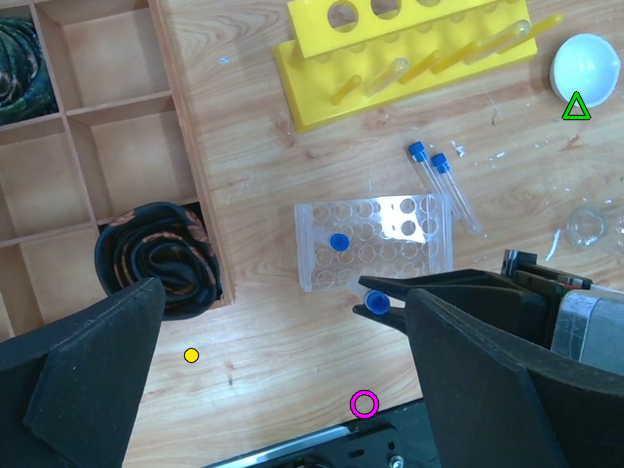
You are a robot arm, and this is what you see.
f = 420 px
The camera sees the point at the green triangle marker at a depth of 40 centimeters.
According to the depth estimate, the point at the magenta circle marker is 41 centimeters from the camera.
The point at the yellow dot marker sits 38 centimeters from the camera.
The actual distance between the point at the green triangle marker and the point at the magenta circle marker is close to 34 centimeters.
